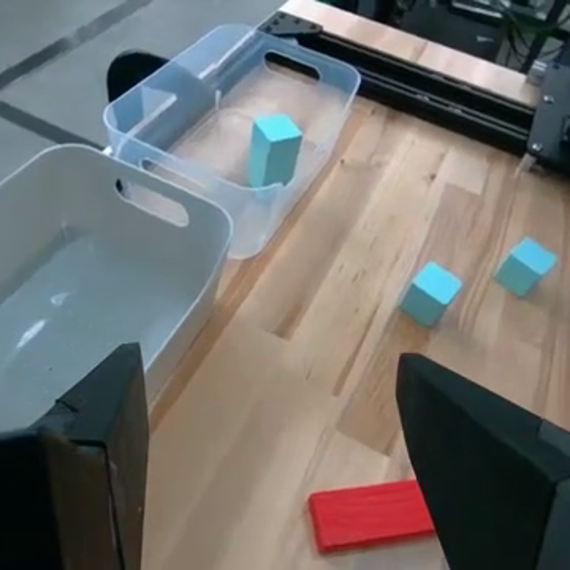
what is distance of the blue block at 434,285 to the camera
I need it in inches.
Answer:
Somewhere near 14.4 inches.
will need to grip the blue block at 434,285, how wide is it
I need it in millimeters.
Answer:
Probably around 29 millimeters.
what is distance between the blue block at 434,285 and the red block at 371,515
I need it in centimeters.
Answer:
About 16.5 centimeters, straight-line.
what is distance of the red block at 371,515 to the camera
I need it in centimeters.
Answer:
Around 27.8 centimeters.
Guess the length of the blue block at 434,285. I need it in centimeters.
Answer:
4.1 centimeters, roughly.
